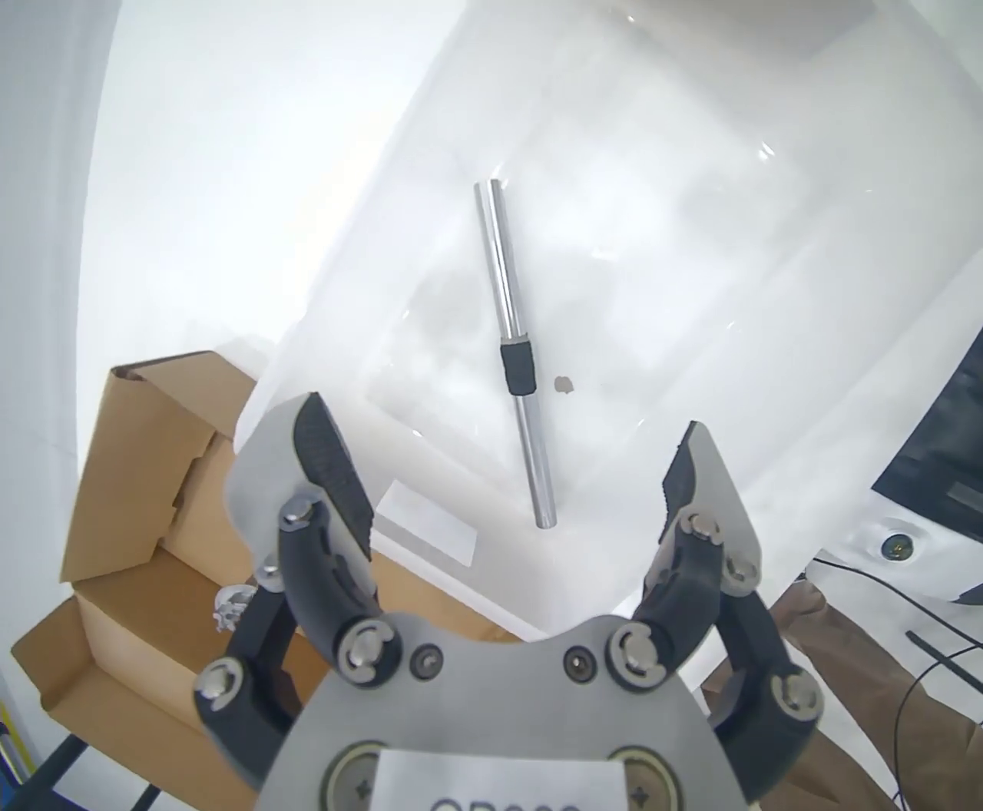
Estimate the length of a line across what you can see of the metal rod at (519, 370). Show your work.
True size ≈ 22.5 cm
Edges: (486, 183), (548, 528)
Apparent size = √((548 - 486)² + (528 - 183)²) = 351 px
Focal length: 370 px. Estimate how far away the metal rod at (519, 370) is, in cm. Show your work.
Distance = focal length × true size / apparent size = 370 × 22.5 / 351 = 23.7 cm
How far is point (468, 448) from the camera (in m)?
0.262
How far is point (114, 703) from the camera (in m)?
0.348
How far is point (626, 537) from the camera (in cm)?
27.6
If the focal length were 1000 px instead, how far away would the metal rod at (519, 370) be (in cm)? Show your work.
Distance = focal length × true size / apparent size = 1000 × 22.5 / 351 = 64.1 cm
